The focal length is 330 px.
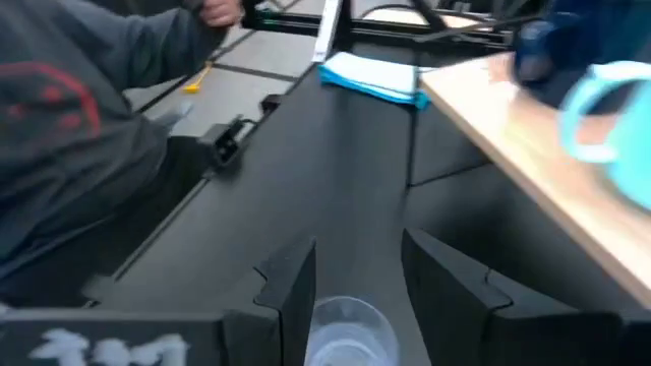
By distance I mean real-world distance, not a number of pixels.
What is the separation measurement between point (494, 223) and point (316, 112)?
1.018ft

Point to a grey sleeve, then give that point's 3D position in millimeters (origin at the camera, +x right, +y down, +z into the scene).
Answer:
[163,49], at (-370, -306, 737)

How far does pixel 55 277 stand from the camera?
613mm

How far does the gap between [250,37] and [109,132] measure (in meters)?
2.42

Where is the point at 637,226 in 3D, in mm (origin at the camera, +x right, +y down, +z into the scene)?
(178, 24, 187)

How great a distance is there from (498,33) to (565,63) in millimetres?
433

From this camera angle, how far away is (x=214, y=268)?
35.4 cm

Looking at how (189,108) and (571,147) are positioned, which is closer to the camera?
(571,147)

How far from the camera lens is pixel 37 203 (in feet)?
1.94

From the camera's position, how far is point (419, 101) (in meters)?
0.52

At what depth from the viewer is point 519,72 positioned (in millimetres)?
252

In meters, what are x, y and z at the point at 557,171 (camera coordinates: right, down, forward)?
(0.155, -0.009, 0.220)

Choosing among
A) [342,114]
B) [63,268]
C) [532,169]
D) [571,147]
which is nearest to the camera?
[571,147]

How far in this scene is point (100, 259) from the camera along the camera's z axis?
632mm

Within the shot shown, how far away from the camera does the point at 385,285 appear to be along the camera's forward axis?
1.076ft

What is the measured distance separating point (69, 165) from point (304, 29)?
560mm

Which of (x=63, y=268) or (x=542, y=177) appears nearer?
(x=542, y=177)

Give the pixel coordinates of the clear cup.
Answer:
(344, 325)

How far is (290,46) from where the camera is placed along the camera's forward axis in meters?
2.62
